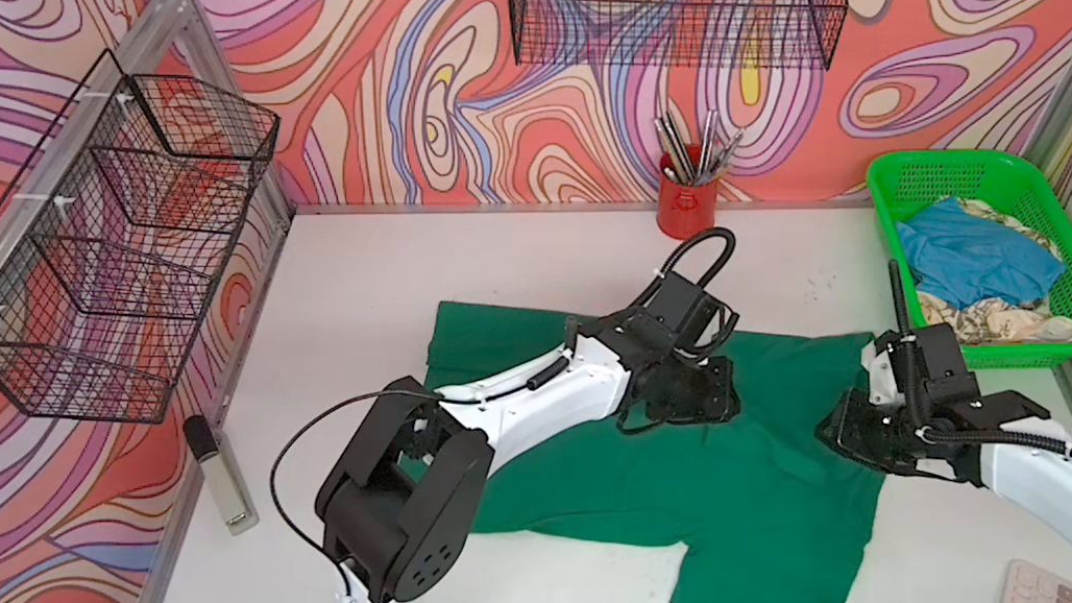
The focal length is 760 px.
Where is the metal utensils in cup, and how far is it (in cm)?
(690, 164), 117.6 cm
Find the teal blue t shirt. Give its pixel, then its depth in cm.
(956, 255), 111.0 cm
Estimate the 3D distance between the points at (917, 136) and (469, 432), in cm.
93.7
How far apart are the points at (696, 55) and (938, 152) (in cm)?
42.7
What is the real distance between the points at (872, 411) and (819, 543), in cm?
18.5
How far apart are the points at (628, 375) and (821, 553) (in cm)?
38.7
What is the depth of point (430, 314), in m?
1.086
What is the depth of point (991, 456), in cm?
60.8
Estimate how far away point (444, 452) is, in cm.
49.9
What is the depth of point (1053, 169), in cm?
118.9
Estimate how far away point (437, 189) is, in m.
1.253
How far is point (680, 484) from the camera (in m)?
0.920
